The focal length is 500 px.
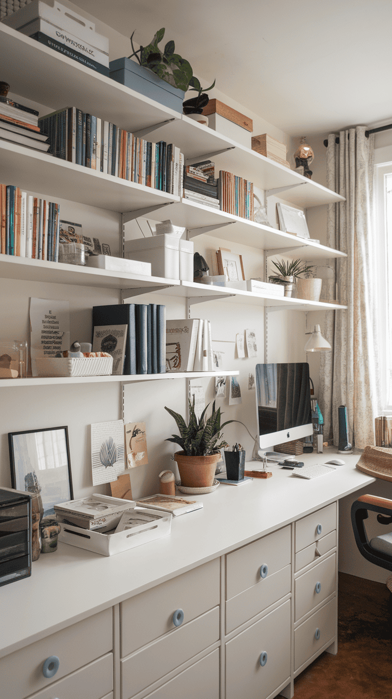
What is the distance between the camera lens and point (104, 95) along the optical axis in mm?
1605

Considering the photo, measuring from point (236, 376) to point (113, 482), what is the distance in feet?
3.37

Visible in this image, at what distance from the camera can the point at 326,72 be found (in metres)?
2.51

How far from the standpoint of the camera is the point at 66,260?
1.55m

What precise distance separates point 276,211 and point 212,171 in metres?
0.98

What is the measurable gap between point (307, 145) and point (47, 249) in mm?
2188

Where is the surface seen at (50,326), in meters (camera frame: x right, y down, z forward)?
(-0.50, -0.08, 1.72)

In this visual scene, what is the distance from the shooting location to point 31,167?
144 centimetres

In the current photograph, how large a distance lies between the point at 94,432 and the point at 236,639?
0.84 meters

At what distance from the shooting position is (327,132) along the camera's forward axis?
324 cm

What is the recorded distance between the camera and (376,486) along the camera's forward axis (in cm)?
275

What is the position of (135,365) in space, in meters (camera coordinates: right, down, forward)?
(-0.21, 0.06, 1.76)

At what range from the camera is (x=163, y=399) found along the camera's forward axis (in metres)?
2.22

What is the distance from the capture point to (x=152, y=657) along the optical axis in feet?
4.28

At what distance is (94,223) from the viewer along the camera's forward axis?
1890 millimetres

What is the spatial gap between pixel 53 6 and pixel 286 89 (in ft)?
5.18

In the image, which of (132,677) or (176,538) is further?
(176,538)

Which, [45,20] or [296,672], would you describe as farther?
[296,672]

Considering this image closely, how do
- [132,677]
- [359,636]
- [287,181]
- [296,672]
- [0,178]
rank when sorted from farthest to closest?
[287,181] > [359,636] > [296,672] > [0,178] > [132,677]

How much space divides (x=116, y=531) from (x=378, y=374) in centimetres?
212

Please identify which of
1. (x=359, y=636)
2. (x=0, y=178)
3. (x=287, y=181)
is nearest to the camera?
(x=0, y=178)

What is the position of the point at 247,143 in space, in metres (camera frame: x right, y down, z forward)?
(0.24, -0.96, 2.31)

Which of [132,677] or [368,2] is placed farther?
[368,2]
